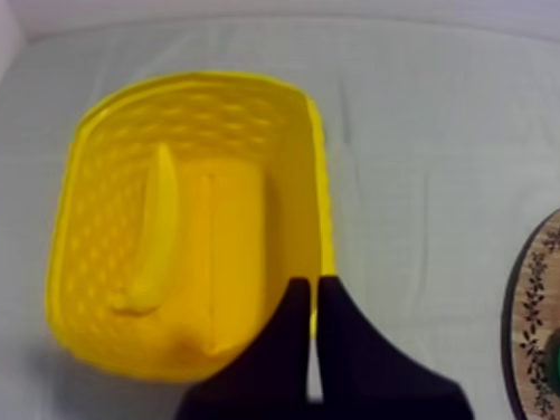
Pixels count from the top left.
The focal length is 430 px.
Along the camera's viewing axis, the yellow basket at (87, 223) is 31.8 cm out.
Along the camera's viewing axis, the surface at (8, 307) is 36.3 cm out.
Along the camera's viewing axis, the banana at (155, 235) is 37.9 cm out.
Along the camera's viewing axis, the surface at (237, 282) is 36.6 cm out.
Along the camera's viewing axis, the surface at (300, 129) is 32.2 cm out.
